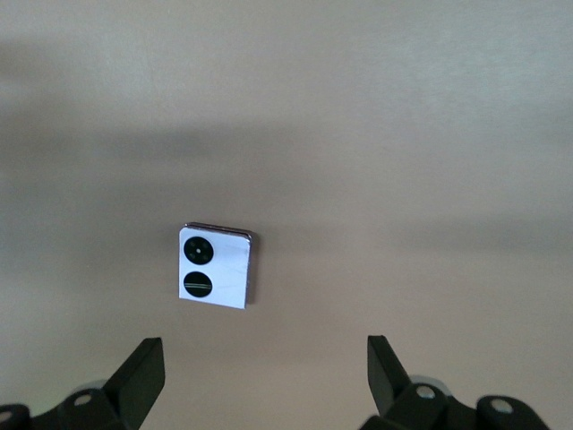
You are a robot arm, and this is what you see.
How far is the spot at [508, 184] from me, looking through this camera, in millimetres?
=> Roughly 308 millimetres.
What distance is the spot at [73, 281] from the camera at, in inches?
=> Roughly 16.1 inches.
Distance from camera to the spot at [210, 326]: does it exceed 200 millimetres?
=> Yep.
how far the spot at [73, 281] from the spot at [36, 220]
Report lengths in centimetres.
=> Roughly 8.1 centimetres.
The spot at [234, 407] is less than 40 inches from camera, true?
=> Yep.
